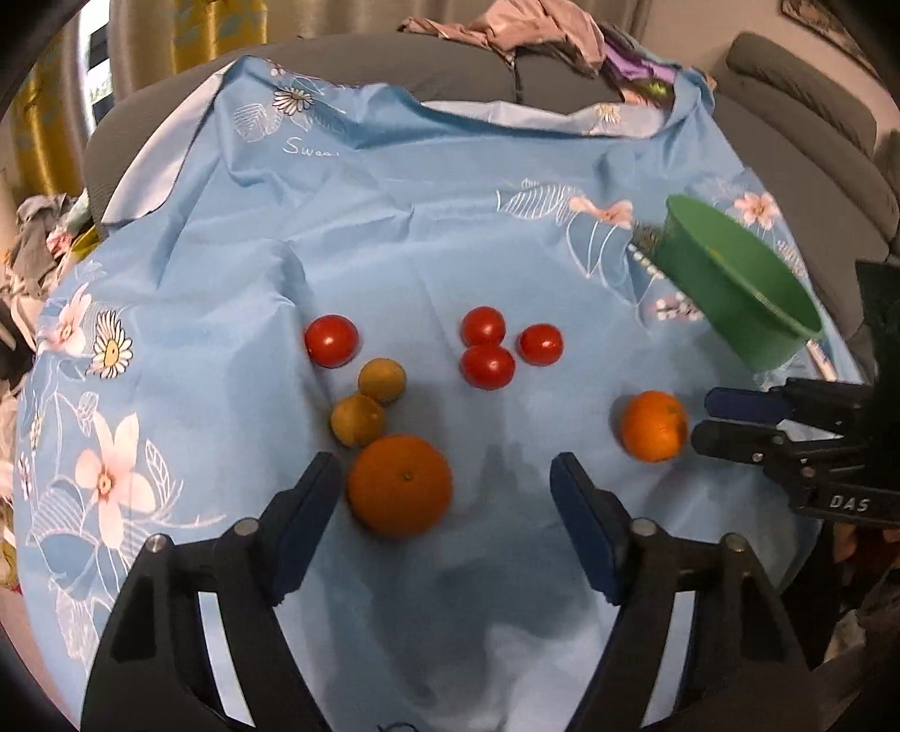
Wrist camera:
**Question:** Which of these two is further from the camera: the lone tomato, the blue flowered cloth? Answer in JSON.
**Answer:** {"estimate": "blue flowered cloth"}

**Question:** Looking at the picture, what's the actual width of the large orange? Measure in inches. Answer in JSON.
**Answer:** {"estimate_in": 1.7}

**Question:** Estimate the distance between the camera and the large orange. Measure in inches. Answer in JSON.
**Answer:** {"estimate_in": 5.0}

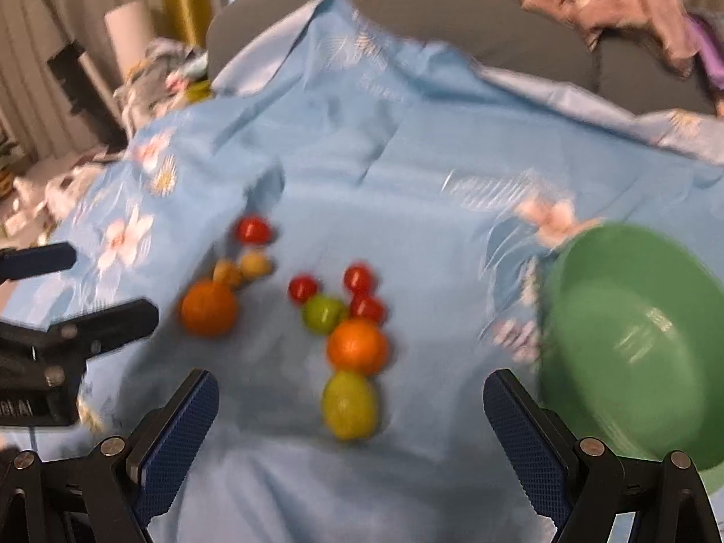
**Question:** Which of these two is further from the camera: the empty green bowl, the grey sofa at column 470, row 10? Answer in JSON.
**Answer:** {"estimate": "grey sofa"}

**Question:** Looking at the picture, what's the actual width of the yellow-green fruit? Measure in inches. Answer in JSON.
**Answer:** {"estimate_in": 1.4}

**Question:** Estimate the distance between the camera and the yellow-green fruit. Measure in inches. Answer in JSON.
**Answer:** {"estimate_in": 8.1}

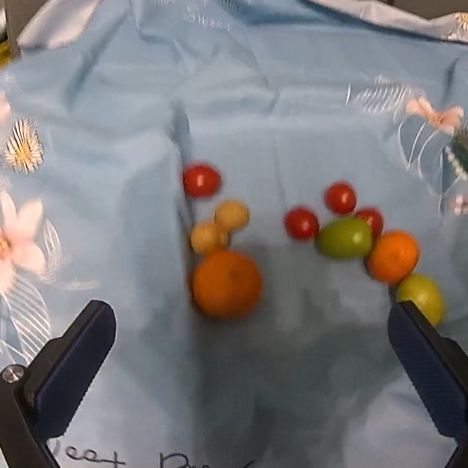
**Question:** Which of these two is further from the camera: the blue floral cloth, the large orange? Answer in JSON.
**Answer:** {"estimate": "blue floral cloth"}

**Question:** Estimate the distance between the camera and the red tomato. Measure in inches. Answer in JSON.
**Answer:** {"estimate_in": 10.1}

